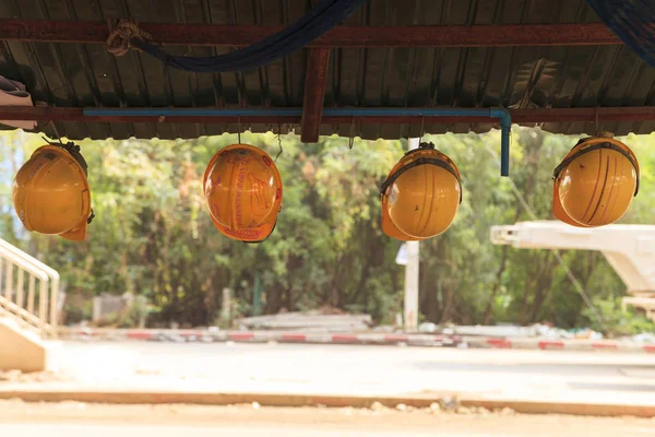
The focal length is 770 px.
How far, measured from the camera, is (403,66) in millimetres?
4473

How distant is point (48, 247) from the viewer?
62.5 ft

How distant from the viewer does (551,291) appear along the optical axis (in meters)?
21.4

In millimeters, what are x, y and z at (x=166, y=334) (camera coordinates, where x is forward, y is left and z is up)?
(16031, 3349, -2418)

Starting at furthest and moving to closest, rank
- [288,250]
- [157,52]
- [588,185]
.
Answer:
1. [288,250]
2. [588,185]
3. [157,52]

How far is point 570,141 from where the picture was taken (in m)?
19.0

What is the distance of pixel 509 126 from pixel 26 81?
2929mm

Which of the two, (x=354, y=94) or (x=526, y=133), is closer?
(x=354, y=94)

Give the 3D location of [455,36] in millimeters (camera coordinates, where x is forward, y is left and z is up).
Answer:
(3682, -613, 868)

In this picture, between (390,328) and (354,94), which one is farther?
(390,328)

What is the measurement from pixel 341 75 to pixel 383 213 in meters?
0.87

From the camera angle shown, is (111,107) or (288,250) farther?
(288,250)

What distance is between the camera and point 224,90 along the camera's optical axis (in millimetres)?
4684

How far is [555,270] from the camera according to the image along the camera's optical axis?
69.7 feet

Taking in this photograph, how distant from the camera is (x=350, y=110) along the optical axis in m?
4.68

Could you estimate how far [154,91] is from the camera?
471 cm

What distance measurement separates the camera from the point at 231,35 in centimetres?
366

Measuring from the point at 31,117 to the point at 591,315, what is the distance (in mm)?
18383

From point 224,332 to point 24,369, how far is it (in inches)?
228

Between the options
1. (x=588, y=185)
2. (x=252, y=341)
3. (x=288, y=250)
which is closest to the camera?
(x=588, y=185)

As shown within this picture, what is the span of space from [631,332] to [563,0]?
17615mm

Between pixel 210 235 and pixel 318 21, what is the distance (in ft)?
54.6

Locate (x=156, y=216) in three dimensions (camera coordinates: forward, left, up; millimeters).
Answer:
(18781, 4163, 40)
